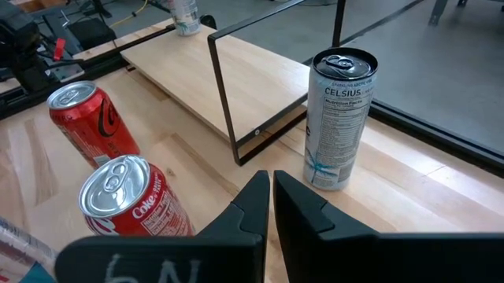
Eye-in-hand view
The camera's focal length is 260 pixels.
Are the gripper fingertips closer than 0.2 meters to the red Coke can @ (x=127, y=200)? yes
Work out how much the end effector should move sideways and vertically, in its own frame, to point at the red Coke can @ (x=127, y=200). left 0.099 meters; down 0.049 meters
